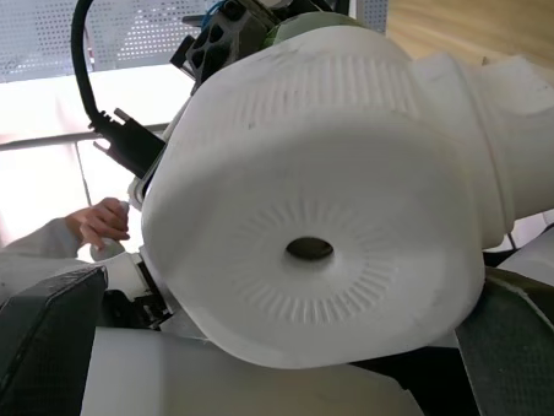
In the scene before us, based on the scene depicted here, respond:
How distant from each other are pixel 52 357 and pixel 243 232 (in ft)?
0.12

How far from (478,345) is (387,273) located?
21mm

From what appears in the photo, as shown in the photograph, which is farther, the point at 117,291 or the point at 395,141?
the point at 117,291

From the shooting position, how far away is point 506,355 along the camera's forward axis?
78 millimetres

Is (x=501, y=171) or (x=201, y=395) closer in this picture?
(x=501, y=171)

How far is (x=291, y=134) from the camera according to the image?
0.07 meters

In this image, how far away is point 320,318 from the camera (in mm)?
92

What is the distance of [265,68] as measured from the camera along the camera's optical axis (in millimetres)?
90

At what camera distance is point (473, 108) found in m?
0.09

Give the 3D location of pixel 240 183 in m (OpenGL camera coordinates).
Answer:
(-0.006, 0.004, -0.074)

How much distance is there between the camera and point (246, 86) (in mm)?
86

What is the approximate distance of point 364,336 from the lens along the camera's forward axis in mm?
92

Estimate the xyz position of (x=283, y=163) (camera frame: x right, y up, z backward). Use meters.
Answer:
(0.001, 0.006, -0.073)

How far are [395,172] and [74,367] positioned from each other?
2.48 inches

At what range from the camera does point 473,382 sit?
9.1cm

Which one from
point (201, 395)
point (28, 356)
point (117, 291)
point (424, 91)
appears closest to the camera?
point (28, 356)

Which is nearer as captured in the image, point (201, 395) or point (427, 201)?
point (427, 201)

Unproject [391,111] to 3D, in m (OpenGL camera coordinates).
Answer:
(0.017, 0.014, -0.072)

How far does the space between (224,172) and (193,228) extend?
1.3 centimetres

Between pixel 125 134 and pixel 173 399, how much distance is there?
0.15 metres

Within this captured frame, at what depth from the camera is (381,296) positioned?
0.09m

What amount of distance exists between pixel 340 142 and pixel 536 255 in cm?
41.6

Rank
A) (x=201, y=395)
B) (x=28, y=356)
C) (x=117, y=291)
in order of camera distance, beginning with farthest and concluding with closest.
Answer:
(x=117, y=291) > (x=201, y=395) > (x=28, y=356)
